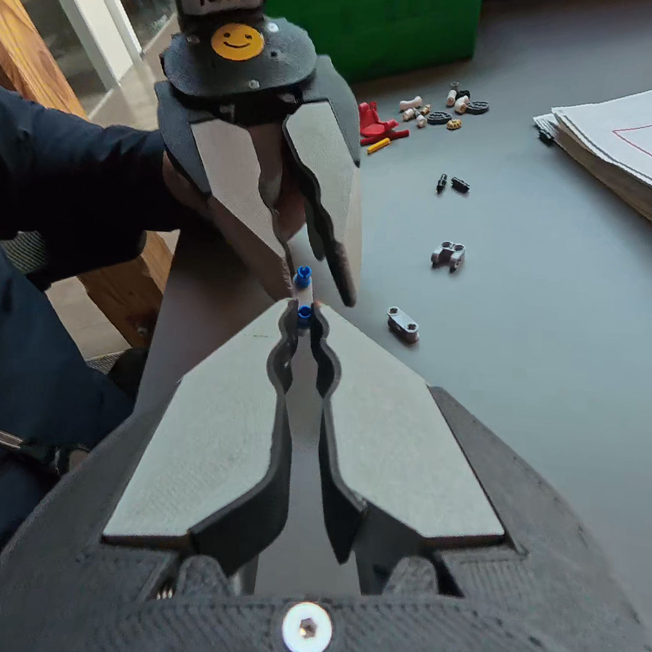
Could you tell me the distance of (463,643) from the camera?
48 mm

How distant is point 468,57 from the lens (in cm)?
48.1

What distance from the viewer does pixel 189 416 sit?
0.277ft

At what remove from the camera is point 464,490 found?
0.236 feet

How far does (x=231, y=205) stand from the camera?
17.4 centimetres

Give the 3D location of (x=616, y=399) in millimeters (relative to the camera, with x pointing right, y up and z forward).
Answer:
(123, -32, 181)

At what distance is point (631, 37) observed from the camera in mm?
430

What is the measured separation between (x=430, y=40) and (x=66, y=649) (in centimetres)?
56.4

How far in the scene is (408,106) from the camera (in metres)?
0.417

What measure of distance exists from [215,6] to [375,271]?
0.526 feet

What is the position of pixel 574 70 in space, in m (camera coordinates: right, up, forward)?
(0.227, 0.234, 0.407)

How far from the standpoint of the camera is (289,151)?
0.639 ft

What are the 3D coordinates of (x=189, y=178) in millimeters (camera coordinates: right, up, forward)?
(-60, 63, 179)

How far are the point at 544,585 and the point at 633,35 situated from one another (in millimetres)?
555

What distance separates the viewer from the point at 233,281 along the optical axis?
0.293 m
